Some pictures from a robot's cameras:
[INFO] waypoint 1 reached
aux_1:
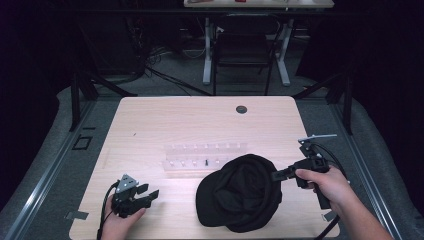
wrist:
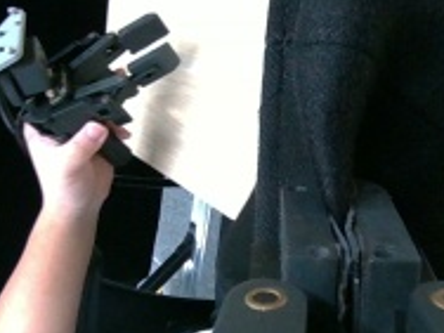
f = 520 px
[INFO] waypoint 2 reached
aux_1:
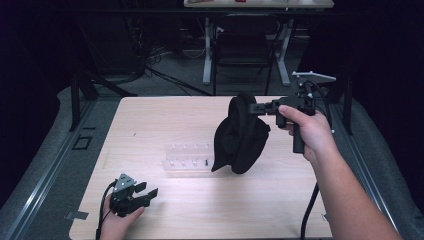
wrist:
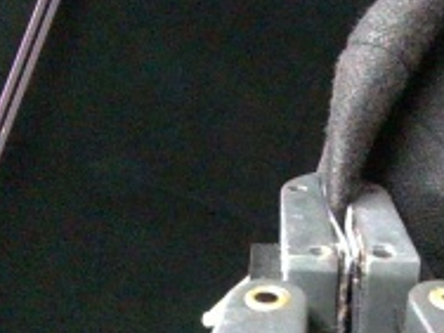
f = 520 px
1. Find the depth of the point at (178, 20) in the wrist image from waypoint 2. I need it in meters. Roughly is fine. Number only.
1.22
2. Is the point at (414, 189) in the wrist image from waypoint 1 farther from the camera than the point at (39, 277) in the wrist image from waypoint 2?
no
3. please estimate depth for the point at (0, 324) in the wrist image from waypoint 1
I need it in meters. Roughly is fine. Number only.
0.50
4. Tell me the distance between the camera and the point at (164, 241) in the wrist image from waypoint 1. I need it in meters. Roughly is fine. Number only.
1.70
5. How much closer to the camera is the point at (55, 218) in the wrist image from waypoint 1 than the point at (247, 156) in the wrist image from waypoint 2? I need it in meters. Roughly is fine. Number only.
0.83
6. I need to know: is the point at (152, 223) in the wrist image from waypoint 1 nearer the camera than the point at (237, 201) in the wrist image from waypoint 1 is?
no
